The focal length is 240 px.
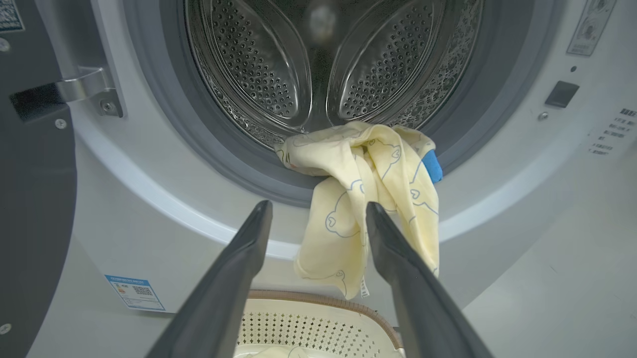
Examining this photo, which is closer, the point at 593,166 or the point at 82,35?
the point at 82,35

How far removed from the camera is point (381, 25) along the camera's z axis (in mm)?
475

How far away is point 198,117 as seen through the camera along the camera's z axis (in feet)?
0.713

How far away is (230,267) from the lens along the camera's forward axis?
0.074 meters

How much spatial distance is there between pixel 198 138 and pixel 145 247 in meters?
0.168

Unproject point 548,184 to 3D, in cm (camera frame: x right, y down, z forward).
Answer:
(24.2, 1.3, 24.9)

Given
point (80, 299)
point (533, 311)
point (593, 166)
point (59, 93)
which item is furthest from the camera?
point (533, 311)

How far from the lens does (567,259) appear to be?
2.339 ft

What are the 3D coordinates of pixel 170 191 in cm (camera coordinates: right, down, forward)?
(-16.2, 2.1, 26.1)

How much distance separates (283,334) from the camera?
1.319 ft

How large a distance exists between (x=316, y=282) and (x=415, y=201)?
0.177 meters

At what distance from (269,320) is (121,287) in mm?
227

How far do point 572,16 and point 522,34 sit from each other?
3.8cm

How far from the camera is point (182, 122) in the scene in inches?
8.52

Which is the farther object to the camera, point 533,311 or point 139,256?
point 533,311

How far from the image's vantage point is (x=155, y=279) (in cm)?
33.1

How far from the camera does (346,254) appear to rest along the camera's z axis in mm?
261

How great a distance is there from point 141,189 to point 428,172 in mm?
293

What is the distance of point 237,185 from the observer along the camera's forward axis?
26.5 centimetres

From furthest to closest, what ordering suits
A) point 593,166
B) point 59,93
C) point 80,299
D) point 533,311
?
point 533,311 → point 80,299 → point 593,166 → point 59,93

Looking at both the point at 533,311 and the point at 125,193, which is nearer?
the point at 125,193

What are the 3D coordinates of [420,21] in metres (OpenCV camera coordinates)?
(0.195, -0.294, 0.464)

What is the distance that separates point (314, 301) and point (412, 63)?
49.6 cm
